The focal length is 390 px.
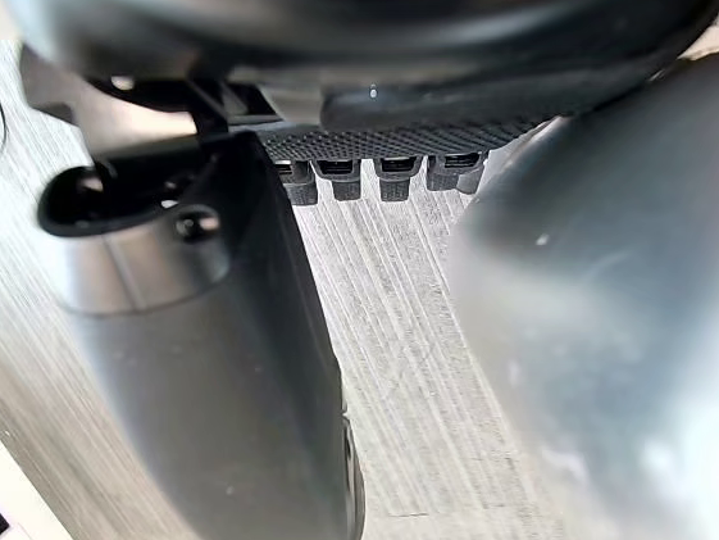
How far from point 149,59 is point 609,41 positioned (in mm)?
58

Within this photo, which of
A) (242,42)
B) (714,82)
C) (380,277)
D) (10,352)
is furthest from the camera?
(10,352)

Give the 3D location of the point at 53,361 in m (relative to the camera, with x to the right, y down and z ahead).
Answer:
(-0.838, 0.249, 1.069)

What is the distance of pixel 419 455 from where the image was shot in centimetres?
82.1

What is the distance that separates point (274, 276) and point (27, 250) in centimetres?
119.8

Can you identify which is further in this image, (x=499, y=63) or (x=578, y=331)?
(x=578, y=331)

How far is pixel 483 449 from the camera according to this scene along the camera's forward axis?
0.771 meters

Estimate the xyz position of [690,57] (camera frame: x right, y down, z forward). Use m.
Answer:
(0.074, -0.047, 0.084)

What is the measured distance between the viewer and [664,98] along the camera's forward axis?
81mm

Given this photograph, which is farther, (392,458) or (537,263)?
(392,458)

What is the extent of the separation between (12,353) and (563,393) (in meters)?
1.474

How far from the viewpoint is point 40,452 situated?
1241 mm

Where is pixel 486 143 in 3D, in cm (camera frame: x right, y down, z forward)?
(2.6, -2.6, 7.9)

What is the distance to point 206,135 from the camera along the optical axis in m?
0.056

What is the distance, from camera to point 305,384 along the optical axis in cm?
6.4

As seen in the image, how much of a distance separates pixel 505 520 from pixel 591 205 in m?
0.944

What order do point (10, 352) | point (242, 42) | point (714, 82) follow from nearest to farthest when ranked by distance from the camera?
1. point (242, 42)
2. point (714, 82)
3. point (10, 352)

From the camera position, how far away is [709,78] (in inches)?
3.02

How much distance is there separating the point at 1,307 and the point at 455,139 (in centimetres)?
139.5

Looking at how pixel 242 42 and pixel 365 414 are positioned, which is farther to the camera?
pixel 365 414

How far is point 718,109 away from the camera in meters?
0.073

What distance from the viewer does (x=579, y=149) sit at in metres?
0.092

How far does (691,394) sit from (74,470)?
5.282ft
